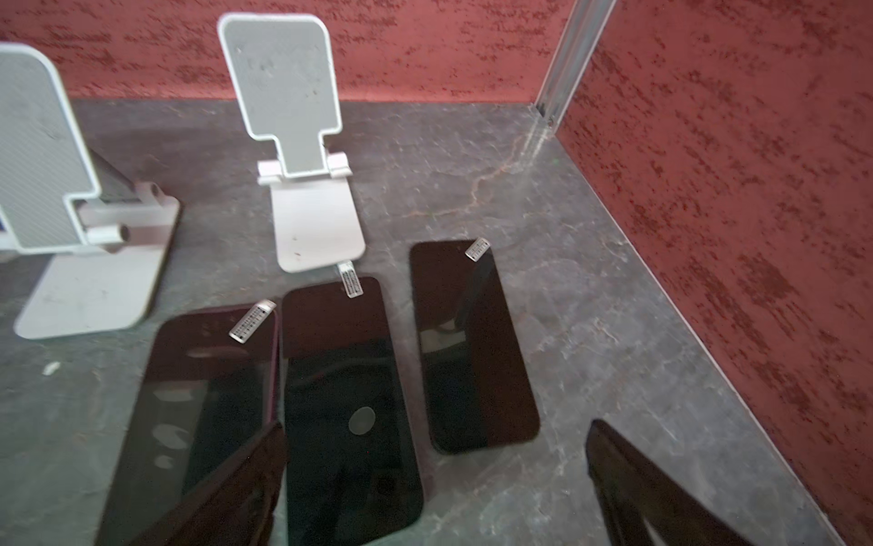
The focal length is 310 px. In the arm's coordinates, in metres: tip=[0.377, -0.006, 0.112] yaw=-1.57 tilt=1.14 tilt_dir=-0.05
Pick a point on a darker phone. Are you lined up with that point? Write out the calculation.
Darker phone: pixel (480, 401)
Where the gripper would land if lowered straight down: (413, 481)
Offset right in the picture ≈ 0.041 m
Offset up in the picture ≈ 0.042 m
Picture right, in the arm's axes = (cos(yaw), sin(yaw)) = (cos(-1.57), sin(-1.57)) = (0.001, -1.000)
Picture up, in the arm's axes = (-sin(yaw), cos(yaw)) = (1.000, 0.001)
Move = offset right × picture right + offset up × picture up = 0.041 × (0.001, -1.000) + 0.042 × (1.000, 0.001) = (0.042, -0.041) m
New position = tip + move = (0.377, -0.006) + (0.042, -0.041) = (0.419, -0.047) m
Length of the move = √(0.042² + (-0.041)²) = 0.059 m
Lined up (within 0.02 m)? 0.059 ≥ 0.02, so no
